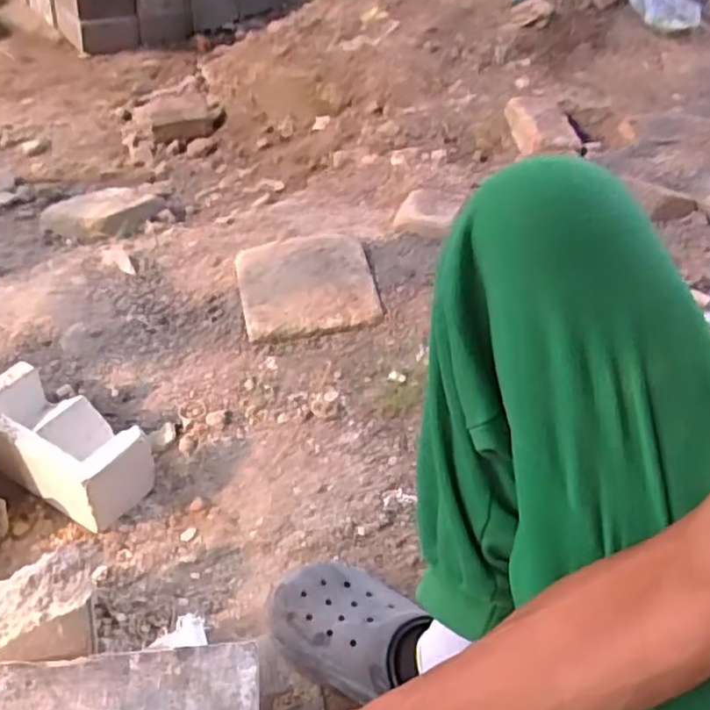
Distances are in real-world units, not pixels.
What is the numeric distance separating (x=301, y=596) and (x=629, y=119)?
1.310m

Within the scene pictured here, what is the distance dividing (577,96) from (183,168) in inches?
37.19

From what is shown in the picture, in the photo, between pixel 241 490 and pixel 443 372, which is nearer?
pixel 443 372

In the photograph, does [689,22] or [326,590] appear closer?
[326,590]

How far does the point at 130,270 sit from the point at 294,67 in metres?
0.812

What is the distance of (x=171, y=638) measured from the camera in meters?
0.656

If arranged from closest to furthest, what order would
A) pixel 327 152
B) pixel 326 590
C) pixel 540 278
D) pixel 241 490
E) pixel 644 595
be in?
pixel 644 595, pixel 540 278, pixel 326 590, pixel 241 490, pixel 327 152

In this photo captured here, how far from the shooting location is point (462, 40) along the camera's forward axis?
69.63 inches

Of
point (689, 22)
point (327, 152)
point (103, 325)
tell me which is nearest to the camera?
point (103, 325)

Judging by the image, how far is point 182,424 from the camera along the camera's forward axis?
0.874m

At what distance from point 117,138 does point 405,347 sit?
129.9 cm

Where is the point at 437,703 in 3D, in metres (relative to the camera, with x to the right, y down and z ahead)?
(0.050, 0.211, 0.385)

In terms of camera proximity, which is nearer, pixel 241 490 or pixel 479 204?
pixel 479 204

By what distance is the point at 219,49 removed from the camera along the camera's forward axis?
2.277 metres

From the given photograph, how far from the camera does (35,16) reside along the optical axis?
224.5 centimetres

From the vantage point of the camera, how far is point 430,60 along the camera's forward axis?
5.581 feet

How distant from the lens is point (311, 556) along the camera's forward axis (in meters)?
0.745

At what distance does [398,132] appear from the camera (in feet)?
5.044

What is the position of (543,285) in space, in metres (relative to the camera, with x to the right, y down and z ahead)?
(0.107, -0.036, 0.400)

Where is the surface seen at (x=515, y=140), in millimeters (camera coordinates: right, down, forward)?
(330, -429, 1496)

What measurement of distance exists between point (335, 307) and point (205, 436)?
0.273 m

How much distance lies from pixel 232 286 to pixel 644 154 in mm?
882

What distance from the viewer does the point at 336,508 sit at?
0.807 meters
